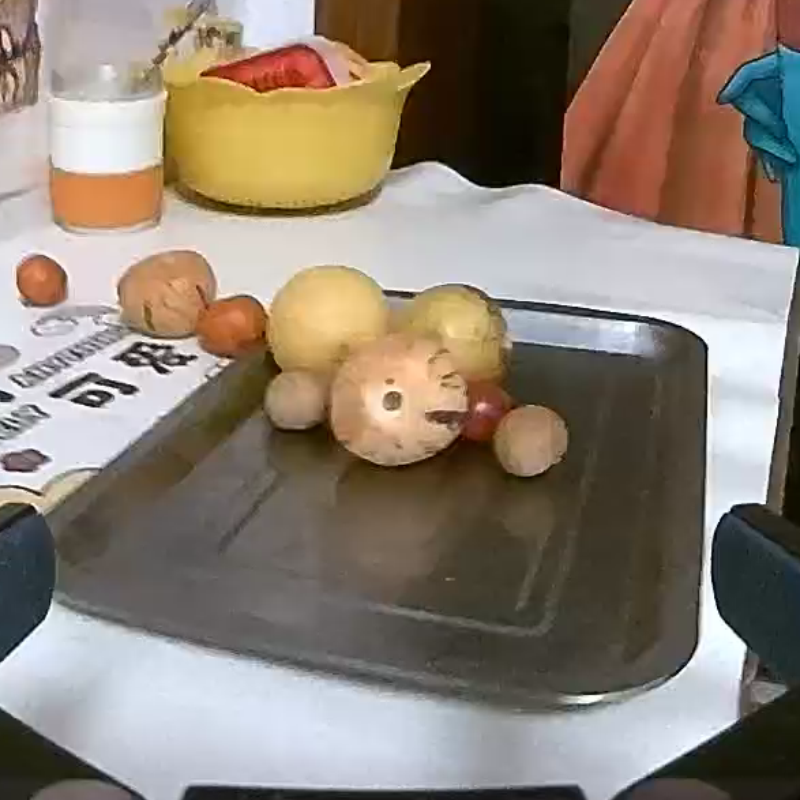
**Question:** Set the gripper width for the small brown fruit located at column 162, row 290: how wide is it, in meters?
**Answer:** roughly 0.049 m

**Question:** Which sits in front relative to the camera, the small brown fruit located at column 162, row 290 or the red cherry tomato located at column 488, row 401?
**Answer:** The red cherry tomato is in front.

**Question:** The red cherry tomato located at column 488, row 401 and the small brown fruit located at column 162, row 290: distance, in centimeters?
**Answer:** I get 17.7 cm.

